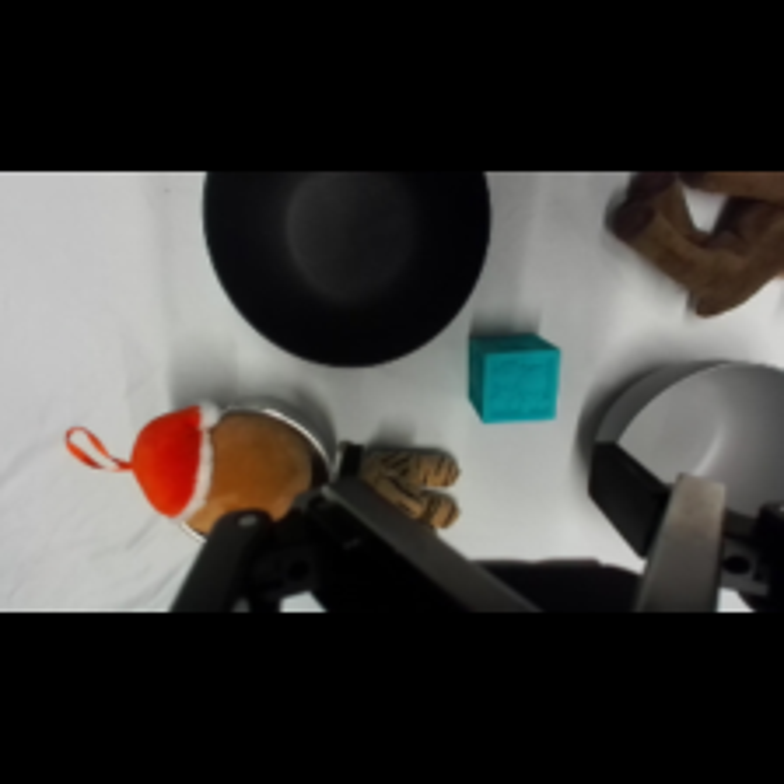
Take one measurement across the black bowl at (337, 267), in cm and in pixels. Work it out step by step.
Actual size ≈ 16.9 cm
Edge pixels: (218, 269), (481, 269)
Apparent size = 481 − 218 = 263 px
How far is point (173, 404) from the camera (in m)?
0.354
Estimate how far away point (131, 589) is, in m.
0.411
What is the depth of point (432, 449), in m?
0.381
